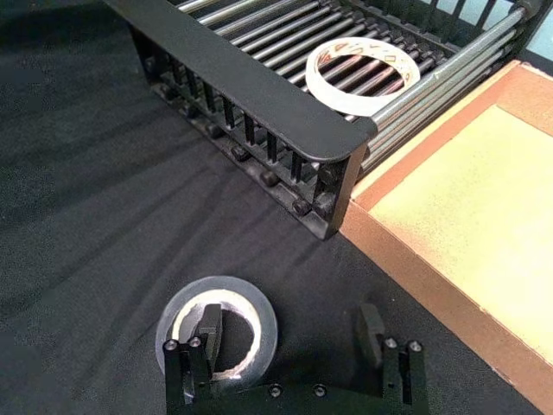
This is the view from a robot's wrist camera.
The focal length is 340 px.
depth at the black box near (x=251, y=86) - 0.171 m
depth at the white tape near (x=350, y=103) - 0.264 m
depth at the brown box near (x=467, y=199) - 0.239 m
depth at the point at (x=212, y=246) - 0.219 m
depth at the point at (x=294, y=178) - 0.220 m
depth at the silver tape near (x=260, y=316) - 0.172 m
